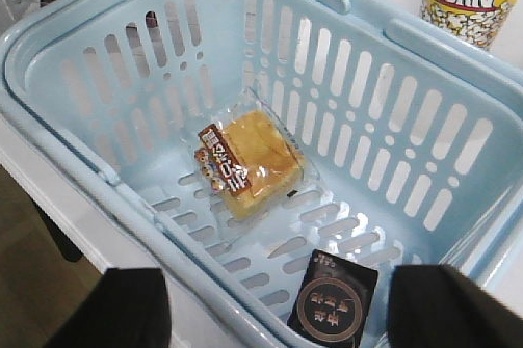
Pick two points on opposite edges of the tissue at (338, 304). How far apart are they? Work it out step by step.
Real size ~ 5.3 cm
Edge pixels: (298, 290), (367, 314)
Size in the image = sqrt((367 - 298)**2 + (314 - 290)**2) = 73 px
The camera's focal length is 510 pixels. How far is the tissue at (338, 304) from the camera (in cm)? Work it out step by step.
Distance = focal length * real size / size in the image = 510 * 5.3 / 73 = 37.0 cm
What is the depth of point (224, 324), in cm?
22.5
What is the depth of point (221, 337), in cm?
39.7
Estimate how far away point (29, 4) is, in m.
0.63
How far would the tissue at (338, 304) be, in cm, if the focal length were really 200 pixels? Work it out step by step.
Distance = focal length * real size / size in the image = 200 * 5.3 / 73 = 14.5 cm
